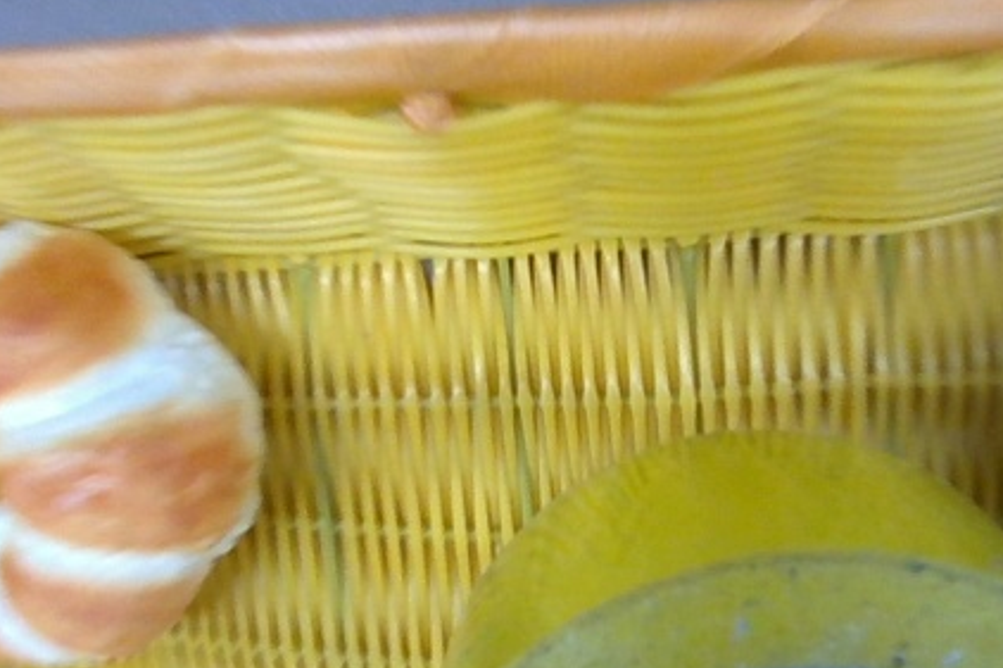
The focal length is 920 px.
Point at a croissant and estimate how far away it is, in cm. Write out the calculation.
Location: (115, 414)
Edges: (45, 226), (115, 657)
Apparent size = sqrt((115 - 45)^2 + (657 - 226)^2) = 437 px
Actual size: about 9.2 cm
Depth = focal length * actual size / apparent size = 920 * 9.2 / 437 = 19.4 cm
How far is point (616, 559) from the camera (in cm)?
11.3
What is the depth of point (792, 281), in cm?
20.2
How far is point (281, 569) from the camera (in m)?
0.23
